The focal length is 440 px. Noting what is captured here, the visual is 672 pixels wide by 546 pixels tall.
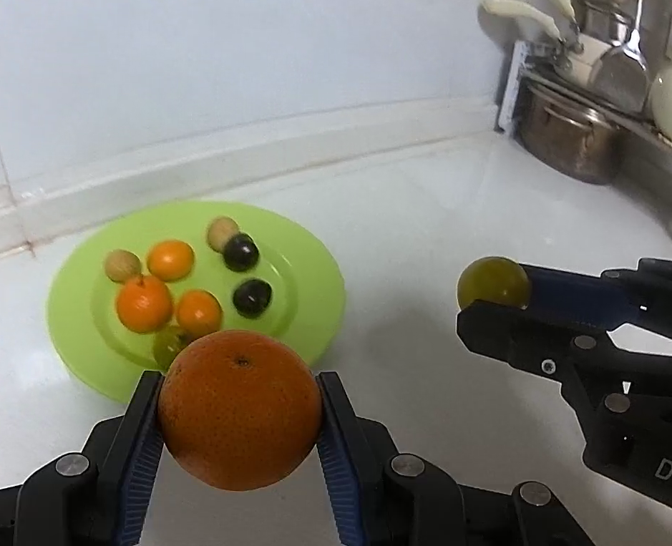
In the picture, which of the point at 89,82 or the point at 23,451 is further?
the point at 89,82

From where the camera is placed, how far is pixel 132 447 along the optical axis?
7.8 cm

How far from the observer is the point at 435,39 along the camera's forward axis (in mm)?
524

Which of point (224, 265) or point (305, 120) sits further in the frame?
point (305, 120)

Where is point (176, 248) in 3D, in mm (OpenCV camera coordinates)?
(-119, -18, 314)

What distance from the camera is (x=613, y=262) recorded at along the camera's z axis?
17.64 inches

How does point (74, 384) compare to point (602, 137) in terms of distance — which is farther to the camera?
point (602, 137)

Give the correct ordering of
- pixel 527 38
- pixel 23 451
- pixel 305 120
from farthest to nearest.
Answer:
pixel 527 38, pixel 305 120, pixel 23 451

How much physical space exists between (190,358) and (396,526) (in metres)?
0.062

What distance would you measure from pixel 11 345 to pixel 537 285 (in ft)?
1.079

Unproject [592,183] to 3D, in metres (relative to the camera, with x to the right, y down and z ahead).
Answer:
(0.421, -0.137, 0.612)

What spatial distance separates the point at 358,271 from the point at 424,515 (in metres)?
0.307

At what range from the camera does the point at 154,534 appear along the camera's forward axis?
0.185m

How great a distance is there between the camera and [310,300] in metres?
0.318

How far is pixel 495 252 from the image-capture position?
0.422m

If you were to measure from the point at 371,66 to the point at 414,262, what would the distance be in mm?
257

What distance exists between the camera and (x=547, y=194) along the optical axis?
551 mm

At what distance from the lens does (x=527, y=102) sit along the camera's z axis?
625mm

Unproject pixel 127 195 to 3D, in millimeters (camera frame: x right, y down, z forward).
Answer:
(-196, -75, 379)

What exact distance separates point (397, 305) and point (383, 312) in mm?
16

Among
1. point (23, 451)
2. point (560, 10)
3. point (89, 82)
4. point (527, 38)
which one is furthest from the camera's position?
point (527, 38)

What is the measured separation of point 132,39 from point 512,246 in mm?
413

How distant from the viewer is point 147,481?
0.081 m
